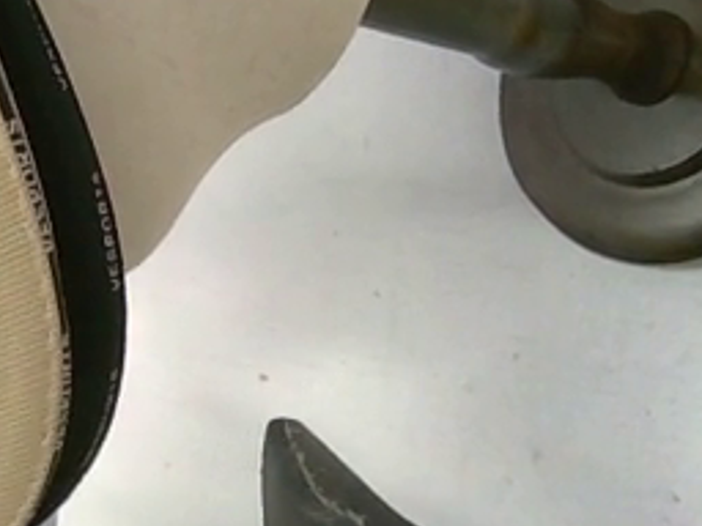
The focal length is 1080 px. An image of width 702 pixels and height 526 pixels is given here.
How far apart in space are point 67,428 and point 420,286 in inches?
15.04

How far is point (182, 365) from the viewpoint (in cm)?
70.9

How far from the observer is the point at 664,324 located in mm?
450

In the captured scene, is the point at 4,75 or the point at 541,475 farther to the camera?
the point at 541,475

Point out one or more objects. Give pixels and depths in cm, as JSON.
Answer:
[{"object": "stand", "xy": [697, 50], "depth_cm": 42.1}, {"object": "table", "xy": [519, 393], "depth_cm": 50.1}]

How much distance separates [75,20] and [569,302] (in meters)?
0.33

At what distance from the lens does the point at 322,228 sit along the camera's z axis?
0.61 meters

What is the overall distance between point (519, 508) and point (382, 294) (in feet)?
0.44

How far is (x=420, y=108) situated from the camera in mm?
561

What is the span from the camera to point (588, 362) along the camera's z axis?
0.47 meters

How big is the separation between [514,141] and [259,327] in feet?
0.73

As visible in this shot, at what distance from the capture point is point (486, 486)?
50.9 centimetres

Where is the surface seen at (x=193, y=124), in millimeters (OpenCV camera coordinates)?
(-37, -32, 249)

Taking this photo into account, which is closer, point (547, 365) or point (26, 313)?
point (26, 313)

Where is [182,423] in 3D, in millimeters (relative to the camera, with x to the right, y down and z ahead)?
(-112, 107, 704)

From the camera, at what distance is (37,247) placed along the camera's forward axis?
166 mm

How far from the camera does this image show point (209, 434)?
26.82 inches

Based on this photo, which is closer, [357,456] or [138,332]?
[357,456]
